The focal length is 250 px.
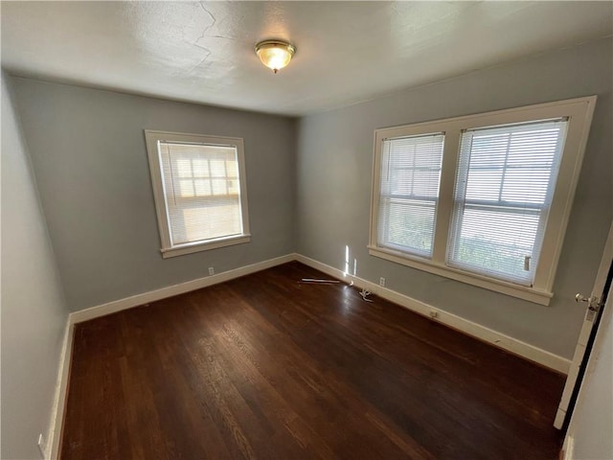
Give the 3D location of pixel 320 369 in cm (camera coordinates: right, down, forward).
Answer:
(12, 118, 207)

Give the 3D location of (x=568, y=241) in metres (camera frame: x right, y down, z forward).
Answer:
(1.97, 0.08, 1.85)

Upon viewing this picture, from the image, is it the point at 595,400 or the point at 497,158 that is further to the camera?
the point at 497,158

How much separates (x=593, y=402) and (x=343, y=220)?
2723 millimetres

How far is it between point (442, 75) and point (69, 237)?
397 centimetres

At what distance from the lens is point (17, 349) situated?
1.21 meters

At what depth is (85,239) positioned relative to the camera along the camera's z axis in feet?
8.65

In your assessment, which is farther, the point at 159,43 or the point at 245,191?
the point at 245,191

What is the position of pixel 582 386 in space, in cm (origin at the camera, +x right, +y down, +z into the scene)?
(151, 86, 134)

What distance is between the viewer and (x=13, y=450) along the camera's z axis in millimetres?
998

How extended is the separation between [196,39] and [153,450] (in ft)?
8.32

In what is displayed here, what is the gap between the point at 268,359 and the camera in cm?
219

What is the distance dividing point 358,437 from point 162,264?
2.87 m

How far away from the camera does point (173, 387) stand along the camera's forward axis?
6.25ft

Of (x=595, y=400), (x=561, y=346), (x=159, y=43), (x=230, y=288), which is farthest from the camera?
(x=230, y=288)

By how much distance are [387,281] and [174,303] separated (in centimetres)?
273

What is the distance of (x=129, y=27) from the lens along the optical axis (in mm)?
1416

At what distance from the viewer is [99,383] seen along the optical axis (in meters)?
1.95

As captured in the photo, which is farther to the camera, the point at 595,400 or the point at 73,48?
the point at 73,48

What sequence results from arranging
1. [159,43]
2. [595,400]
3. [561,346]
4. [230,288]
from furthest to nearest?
[230,288] → [561,346] → [159,43] → [595,400]

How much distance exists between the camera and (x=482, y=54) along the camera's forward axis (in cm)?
181

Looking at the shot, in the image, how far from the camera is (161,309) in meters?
3.00

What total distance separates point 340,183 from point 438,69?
5.59ft
